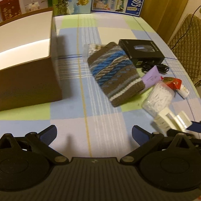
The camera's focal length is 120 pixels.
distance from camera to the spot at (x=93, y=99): 24.0 cm
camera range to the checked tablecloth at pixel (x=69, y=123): 20.8 cm
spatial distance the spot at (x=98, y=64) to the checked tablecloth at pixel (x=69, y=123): 14.1 cm
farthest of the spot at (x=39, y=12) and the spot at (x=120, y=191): The spot at (x=39, y=12)
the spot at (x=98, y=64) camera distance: 24.9 cm
